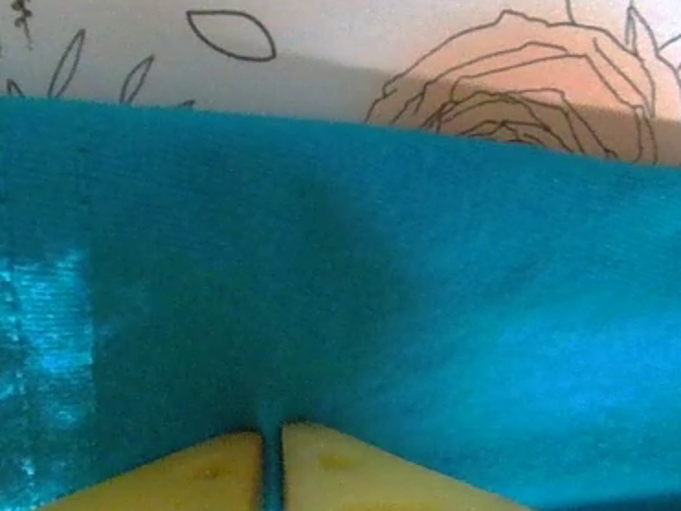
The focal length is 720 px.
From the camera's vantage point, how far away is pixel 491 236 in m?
0.08

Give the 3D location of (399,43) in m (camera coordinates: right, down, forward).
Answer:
(0.006, -0.021, 0.072)

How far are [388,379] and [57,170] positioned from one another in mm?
44

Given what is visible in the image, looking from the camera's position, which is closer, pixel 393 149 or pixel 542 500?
pixel 393 149

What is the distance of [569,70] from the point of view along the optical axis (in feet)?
0.25

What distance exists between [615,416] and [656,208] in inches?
1.15

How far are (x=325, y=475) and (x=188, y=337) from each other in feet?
0.07

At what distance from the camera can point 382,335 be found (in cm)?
8.2

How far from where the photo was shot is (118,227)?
0.221 feet

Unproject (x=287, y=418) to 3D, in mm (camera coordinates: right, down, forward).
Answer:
(-6, 19, 86)

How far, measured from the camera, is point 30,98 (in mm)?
64

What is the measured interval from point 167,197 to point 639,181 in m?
0.05

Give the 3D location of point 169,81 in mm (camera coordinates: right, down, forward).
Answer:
(-17, -17, 69)

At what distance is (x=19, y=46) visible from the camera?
64 millimetres

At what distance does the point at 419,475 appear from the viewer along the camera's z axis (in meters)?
0.08

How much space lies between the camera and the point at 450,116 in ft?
0.25

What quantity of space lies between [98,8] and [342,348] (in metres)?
0.04

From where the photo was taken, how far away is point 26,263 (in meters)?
0.07

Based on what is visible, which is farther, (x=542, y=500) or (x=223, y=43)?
(x=542, y=500)

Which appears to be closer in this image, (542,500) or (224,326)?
(224,326)
